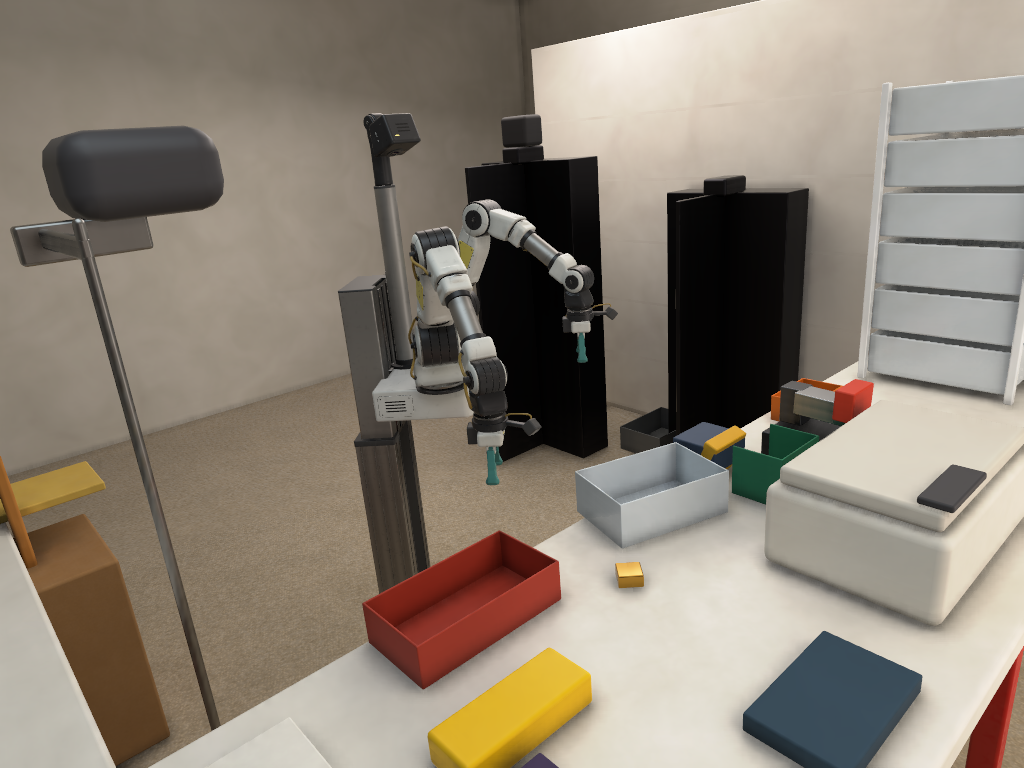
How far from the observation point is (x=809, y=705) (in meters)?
1.070

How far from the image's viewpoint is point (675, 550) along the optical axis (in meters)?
1.549

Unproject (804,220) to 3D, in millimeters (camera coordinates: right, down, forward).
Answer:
(1305, -729, 3156)

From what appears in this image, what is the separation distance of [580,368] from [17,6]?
11.556ft

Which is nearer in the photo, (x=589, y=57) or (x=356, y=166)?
(x=589, y=57)

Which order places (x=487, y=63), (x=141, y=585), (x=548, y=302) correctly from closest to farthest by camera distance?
1. (x=141, y=585)
2. (x=548, y=302)
3. (x=487, y=63)

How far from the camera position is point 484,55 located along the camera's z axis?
575.4 cm

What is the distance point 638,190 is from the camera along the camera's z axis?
12.509ft

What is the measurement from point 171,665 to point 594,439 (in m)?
2.177

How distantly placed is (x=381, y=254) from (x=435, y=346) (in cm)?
405.0

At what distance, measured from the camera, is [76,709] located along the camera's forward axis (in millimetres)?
1232

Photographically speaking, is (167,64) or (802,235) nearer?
(802,235)

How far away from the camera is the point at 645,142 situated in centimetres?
369.6

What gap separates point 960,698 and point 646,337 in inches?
119.85

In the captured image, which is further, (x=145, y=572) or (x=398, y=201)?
(x=398, y=201)

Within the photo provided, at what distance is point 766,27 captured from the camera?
3.074 meters

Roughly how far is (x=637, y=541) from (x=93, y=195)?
4.399ft

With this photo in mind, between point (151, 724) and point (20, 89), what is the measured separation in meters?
3.490

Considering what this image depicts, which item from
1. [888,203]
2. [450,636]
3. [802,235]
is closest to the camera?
[450,636]

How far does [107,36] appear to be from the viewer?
13.195 ft

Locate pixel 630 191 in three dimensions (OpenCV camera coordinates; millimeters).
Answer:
(645, -1048, 3854)

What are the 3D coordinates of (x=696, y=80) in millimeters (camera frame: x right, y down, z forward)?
(883, -1452, 3386)

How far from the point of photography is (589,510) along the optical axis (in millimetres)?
1680
